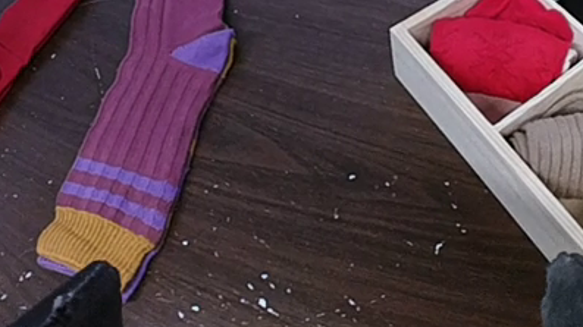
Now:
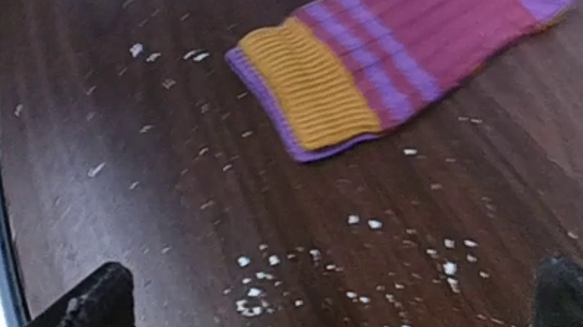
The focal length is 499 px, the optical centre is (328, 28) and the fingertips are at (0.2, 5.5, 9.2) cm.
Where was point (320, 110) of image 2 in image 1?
[111, 259]
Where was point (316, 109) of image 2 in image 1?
[108, 260]
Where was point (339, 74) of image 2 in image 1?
[107, 224]
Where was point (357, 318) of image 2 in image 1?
out of view
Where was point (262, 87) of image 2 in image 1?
[70, 269]
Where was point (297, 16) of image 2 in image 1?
[61, 201]
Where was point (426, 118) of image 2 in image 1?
[181, 210]
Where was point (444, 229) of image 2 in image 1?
[241, 279]
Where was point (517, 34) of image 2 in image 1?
[207, 97]
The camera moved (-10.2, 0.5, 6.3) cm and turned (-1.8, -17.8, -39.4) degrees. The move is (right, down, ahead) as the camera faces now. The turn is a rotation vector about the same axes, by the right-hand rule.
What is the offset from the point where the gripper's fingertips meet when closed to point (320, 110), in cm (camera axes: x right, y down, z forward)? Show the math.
In image 1: (111, 259)
Lens distortion: too large to triangulate
Depth by eye ≈ 23.9 cm
Right of the camera = (x − centre x) × depth / focal length = (320 − 328) × 23.9 / 499 = -0.4 cm
Down from the camera = (y − centre y) × depth / focal length = (110 − 28) × 23.9 / 499 = 3.9 cm
Offset = (right, down, depth) − fingertips = (-0.4, 3.9, 23.9) − (0.2, 5.5, 9.2) = (-0.6, -1.6, 14.7) cm
If I closed now, would that point be between the fingertips? no
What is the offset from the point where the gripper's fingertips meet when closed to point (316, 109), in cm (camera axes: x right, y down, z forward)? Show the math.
In image 1: (108, 260)
Lens distortion: too large to triangulate
Depth by eye ≈ 23.9 cm
Right of the camera = (x − centre x) × depth / focal length = (316 − 328) × 23.9 / 499 = -0.6 cm
Down from the camera = (y − centre y) × depth / focal length = (109 − 28) × 23.9 / 499 = 3.9 cm
Offset = (right, down, depth) − fingertips = (-0.6, 3.9, 23.9) − (0.2, 5.5, 9.2) = (-0.8, -1.6, 14.7) cm
If I closed now, would that point be between the fingertips? no
